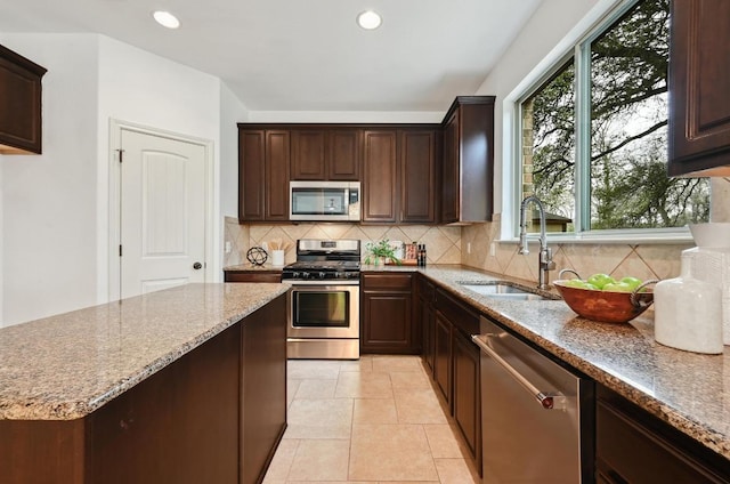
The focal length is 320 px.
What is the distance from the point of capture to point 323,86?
10.5 ft

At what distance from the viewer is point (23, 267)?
246cm

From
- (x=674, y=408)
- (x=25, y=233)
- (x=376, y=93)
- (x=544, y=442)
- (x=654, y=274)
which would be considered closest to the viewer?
(x=674, y=408)

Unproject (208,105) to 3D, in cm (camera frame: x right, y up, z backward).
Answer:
(-147, 128, -303)

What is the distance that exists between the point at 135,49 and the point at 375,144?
2.28m

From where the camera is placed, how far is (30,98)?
235 centimetres

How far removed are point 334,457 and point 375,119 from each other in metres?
3.37

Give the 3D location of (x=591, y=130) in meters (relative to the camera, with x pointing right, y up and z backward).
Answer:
(1.26, 0.62, -1.79)

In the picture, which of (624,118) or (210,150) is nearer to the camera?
(624,118)

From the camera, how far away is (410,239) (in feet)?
12.8

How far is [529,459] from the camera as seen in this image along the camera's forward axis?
107cm

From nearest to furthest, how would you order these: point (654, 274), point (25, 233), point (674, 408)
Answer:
point (674, 408)
point (654, 274)
point (25, 233)

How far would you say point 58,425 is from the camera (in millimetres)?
570

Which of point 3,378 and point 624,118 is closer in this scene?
point 3,378

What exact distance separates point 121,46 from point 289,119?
166 centimetres

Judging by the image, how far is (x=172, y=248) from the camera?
9.34 feet

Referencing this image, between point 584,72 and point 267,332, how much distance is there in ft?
7.49

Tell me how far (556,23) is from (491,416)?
2200 millimetres

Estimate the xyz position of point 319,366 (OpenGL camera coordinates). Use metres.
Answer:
(-0.42, -1.17, -3.03)

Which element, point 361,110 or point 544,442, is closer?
point 544,442

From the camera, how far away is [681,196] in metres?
1.27

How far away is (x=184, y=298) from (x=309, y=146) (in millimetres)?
2516

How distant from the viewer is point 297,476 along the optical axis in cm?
164
